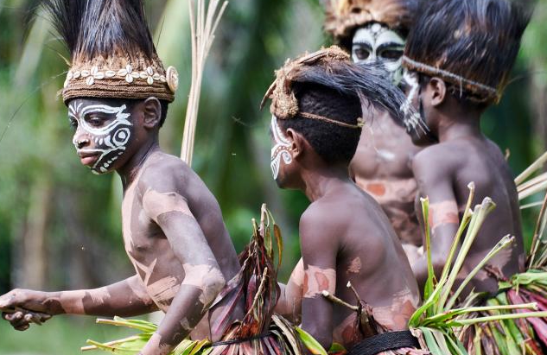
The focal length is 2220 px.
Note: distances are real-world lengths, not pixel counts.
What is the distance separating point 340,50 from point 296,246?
2131 centimetres

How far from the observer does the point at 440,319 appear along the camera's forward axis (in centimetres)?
662

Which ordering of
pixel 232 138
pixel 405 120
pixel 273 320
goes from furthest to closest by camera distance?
pixel 232 138 → pixel 405 120 → pixel 273 320

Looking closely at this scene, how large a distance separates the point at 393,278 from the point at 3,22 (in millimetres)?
26739

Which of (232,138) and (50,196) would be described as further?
(50,196)

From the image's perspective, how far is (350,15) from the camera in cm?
950

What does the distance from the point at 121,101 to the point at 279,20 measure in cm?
1342

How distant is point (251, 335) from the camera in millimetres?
6126

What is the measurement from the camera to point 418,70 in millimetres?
8443

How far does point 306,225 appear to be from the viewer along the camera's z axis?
6.45 meters

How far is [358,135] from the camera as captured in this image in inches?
268

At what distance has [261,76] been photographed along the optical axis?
19742 mm

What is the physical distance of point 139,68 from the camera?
671 centimetres

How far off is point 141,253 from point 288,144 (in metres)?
0.62

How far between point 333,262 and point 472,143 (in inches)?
71.1

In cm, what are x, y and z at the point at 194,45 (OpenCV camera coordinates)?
(-28, -48, 802)

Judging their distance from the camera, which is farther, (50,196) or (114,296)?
(50,196)

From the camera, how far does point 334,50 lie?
6.92m

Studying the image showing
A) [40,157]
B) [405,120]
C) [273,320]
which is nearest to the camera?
[273,320]

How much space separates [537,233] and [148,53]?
2081 mm

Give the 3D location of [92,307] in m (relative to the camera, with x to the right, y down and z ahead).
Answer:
(-0.57, 0.41, 6.99)

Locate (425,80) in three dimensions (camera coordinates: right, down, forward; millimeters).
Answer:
(577, -367, 8435)

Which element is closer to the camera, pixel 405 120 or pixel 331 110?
pixel 331 110
